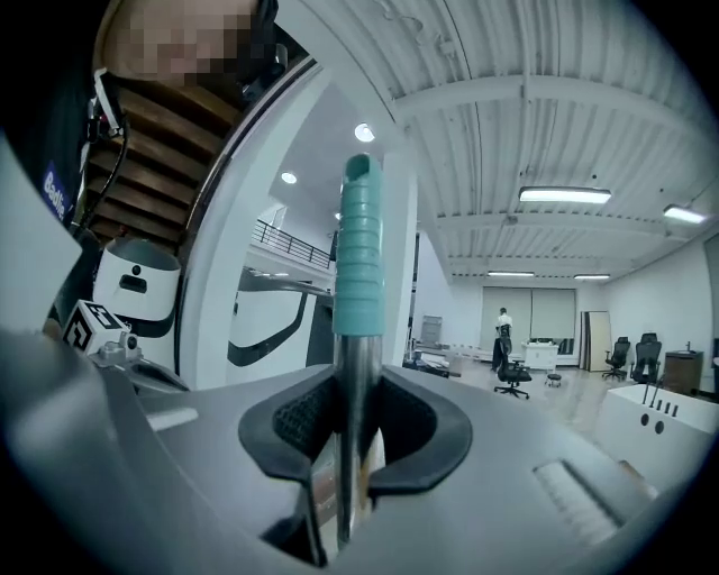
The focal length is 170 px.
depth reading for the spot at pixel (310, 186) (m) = 5.90
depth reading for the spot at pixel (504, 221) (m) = 1.67
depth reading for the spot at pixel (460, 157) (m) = 1.40
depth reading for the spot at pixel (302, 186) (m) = 5.91
